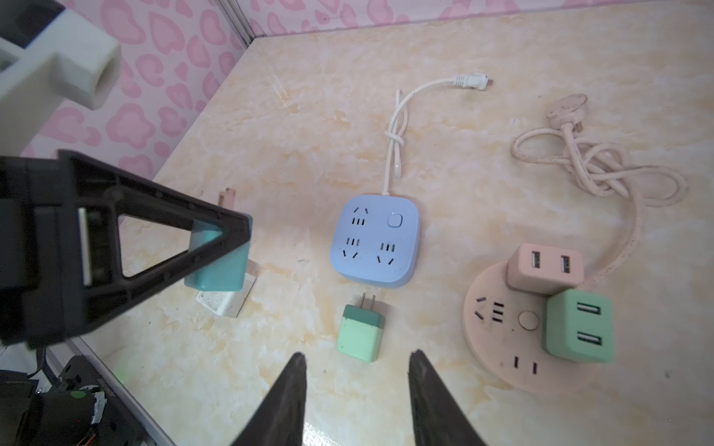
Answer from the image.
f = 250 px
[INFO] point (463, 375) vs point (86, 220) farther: Point (463, 375).
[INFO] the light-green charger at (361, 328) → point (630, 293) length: 9.5 in.
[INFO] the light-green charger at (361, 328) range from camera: 9.9 in.
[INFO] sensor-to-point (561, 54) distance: 13.6 in.
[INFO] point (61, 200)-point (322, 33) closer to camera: Point (61, 200).
